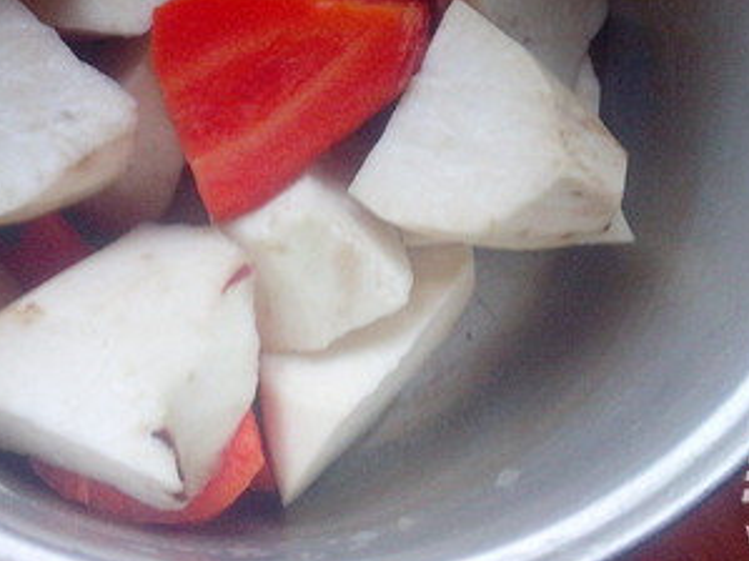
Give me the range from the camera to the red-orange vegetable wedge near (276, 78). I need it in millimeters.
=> 265 mm
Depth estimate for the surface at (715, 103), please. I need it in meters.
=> 0.268 m
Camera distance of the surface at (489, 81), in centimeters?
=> 25.9 cm
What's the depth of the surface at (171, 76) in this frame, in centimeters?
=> 26.1 cm
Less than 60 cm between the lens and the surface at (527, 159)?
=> yes
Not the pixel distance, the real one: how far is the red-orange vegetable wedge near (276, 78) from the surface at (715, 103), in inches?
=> 2.3 in
